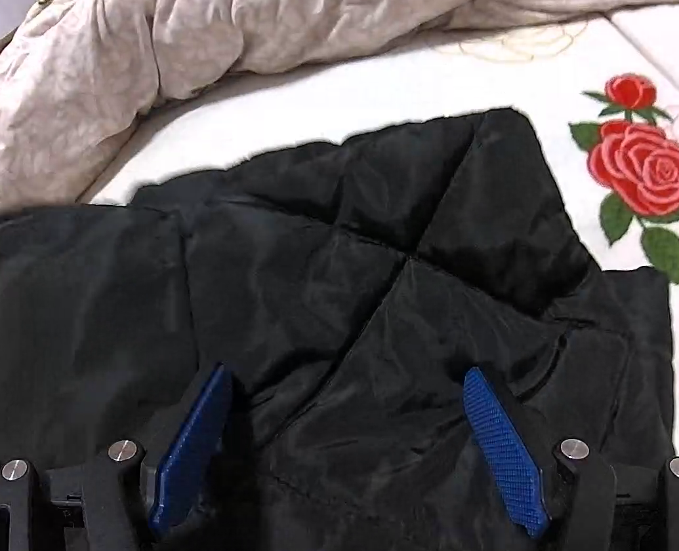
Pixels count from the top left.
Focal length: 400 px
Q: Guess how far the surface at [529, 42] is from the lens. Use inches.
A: I'd estimate 12.9 in.
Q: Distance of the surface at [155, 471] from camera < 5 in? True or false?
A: True
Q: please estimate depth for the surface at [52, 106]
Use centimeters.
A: The surface at [52, 106] sits about 37.6 cm away.
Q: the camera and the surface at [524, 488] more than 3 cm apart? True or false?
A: True
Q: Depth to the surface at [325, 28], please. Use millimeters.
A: It's 380 mm away.
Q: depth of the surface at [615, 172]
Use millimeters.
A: Maybe 224 mm.
